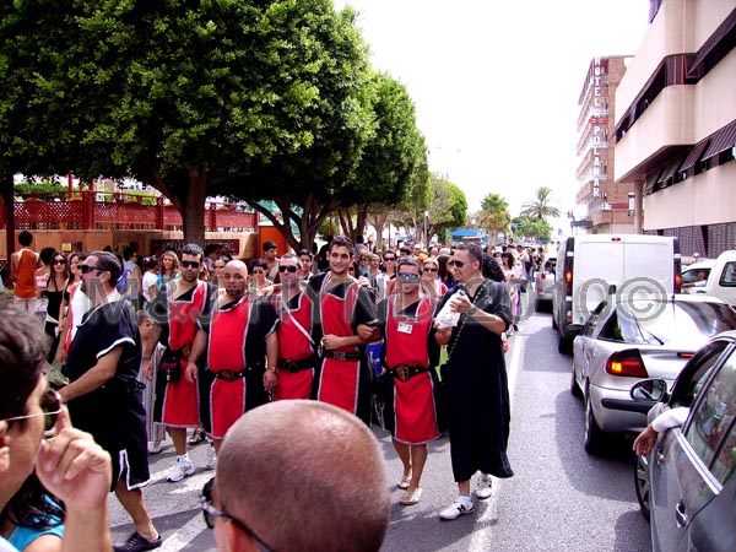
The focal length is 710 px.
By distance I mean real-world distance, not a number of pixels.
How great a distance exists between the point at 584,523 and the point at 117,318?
11.0 ft

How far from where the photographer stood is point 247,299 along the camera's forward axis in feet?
18.2

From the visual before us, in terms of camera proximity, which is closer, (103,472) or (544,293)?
(103,472)

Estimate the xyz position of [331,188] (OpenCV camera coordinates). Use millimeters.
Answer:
(-1046, -2535, 20625)

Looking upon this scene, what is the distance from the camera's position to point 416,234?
57.6 metres

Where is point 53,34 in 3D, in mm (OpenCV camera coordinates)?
(-6191, -4743, 14039)

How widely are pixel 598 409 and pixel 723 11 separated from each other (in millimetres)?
19149

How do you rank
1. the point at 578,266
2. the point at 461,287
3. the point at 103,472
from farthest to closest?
the point at 578,266 > the point at 461,287 > the point at 103,472

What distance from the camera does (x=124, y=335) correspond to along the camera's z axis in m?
4.21

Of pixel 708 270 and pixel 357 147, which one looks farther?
pixel 357 147

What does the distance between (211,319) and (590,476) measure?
3359mm

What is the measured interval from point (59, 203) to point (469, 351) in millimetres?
18245

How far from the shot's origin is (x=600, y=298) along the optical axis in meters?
11.7

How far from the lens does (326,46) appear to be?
17172mm

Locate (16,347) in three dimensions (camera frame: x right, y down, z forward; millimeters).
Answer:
(-867, 177, 1760)

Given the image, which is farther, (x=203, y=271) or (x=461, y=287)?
(x=203, y=271)

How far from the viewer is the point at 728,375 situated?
315 centimetres

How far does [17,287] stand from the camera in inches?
440

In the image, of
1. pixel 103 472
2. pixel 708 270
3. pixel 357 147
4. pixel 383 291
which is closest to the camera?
pixel 103 472

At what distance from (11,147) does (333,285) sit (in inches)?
464

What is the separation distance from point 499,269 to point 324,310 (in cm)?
161

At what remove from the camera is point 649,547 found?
4496 millimetres

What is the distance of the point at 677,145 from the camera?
87.8ft
